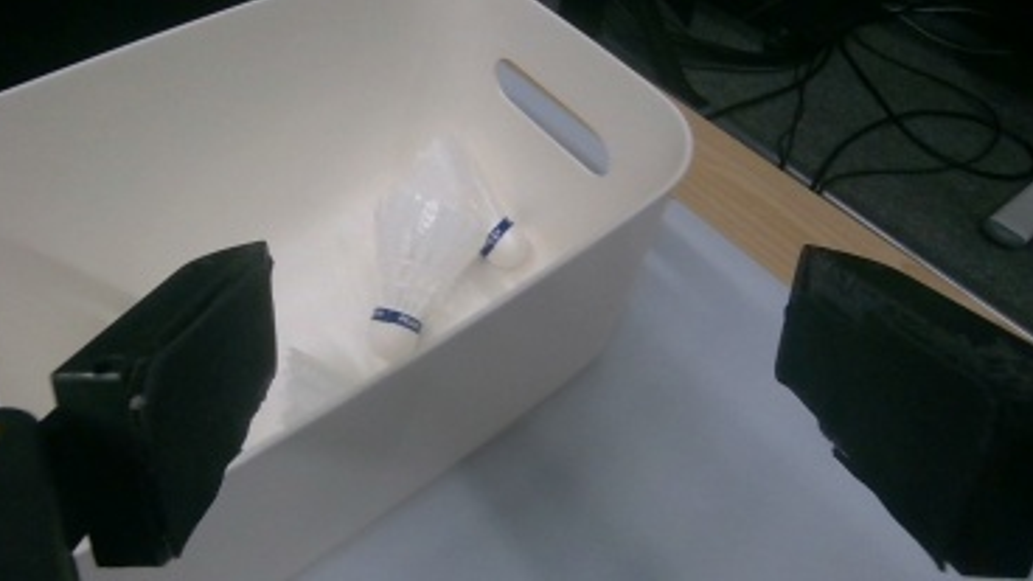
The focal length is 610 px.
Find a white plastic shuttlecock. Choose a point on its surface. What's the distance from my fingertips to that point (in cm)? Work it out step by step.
Where the fingertips would meet: at (512, 278), depth ≈ 11.2 cm
White plastic shuttlecock: at (430, 225), depth ≈ 35.3 cm
Forward = object depth - fingertip depth = 35.3 - 11.2 = 24.1 cm
Right of the fingertips ≈ -2.8 cm
Down from the fingertips ≈ -1.6 cm
Total distance = sqrt(forward^2 + right^2 + down^2) = sqrt(24.1^2 + (-2.8)^2 + (-1.6)^2) = 24.3 cm
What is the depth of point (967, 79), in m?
1.413
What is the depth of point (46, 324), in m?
0.285
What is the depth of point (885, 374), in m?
0.072
